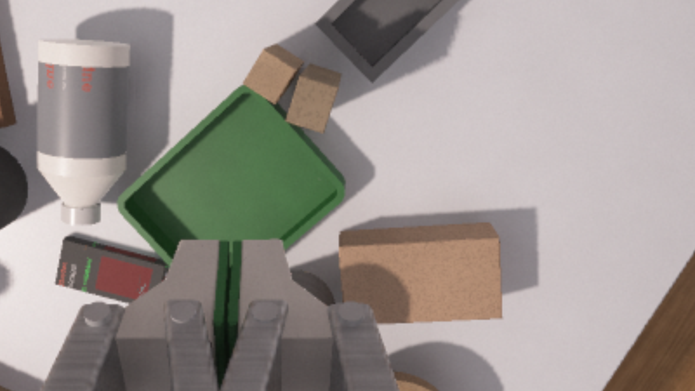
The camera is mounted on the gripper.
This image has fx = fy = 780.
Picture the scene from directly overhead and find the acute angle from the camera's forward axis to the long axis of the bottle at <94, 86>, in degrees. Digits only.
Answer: 3
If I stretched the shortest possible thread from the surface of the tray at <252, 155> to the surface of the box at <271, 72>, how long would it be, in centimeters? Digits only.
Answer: 0.6
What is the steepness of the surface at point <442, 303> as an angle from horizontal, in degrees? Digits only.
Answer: 0
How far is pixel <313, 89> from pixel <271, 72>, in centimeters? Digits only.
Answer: 4.2
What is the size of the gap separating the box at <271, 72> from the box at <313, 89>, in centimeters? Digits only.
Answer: 0.4
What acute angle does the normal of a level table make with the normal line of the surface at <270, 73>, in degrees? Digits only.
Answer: 0
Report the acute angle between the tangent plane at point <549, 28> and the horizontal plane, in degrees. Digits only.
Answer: 0
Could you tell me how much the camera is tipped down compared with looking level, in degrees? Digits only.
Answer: 77
